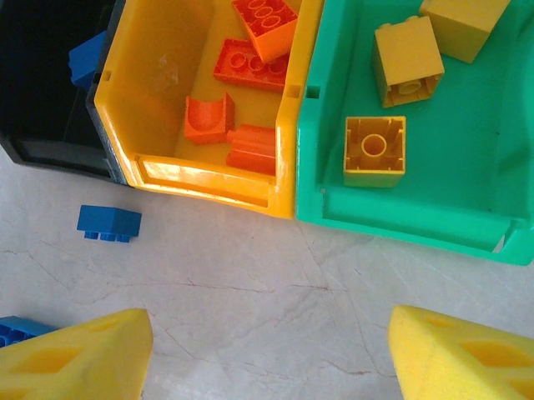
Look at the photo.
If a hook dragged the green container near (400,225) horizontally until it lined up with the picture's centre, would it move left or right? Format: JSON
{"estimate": "left"}
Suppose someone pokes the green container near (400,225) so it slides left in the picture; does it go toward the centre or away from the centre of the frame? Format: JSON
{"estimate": "toward the centre"}
